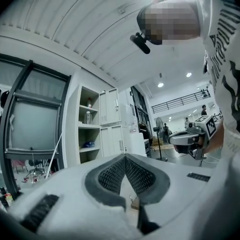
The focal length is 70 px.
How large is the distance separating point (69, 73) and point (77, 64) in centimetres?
25.6

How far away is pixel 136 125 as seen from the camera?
2637 millimetres

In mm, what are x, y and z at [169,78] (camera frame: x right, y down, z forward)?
(3927, -3355, 4380)

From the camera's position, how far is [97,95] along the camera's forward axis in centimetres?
92.0

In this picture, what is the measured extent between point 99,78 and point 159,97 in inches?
253.32

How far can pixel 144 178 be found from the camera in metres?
0.06

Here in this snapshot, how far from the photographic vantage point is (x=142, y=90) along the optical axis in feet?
17.61

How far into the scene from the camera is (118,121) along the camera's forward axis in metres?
0.72

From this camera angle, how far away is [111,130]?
72.3cm

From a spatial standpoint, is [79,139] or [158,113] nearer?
[79,139]

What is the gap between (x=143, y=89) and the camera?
5.54 meters

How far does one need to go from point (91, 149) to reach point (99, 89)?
135.4cm

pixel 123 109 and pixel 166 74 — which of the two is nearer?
pixel 123 109

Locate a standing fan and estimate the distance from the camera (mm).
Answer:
(157, 129), 2089 mm

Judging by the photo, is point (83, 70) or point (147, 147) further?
point (147, 147)

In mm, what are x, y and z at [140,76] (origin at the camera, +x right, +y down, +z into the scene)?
(523, -1111, 1594)

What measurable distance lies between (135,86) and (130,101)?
288.6cm

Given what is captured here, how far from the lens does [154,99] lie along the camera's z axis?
647.9 cm
